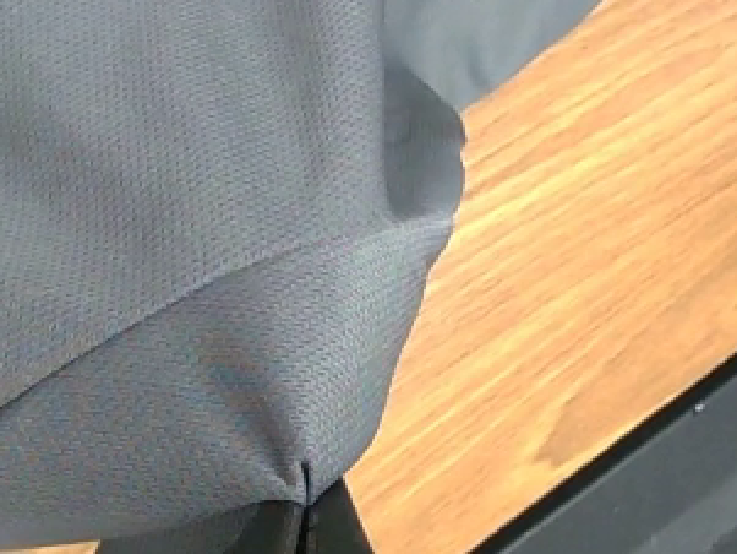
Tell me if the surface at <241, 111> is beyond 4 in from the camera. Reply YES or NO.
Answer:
YES.
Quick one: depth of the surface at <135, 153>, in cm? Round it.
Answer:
21 cm.
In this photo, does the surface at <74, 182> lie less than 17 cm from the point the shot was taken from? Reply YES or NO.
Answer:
NO.
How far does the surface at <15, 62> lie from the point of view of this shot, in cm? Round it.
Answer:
21 cm.
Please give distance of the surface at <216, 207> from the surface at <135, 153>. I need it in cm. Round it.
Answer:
2 cm.
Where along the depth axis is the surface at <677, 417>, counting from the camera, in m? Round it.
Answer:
0.36 m.
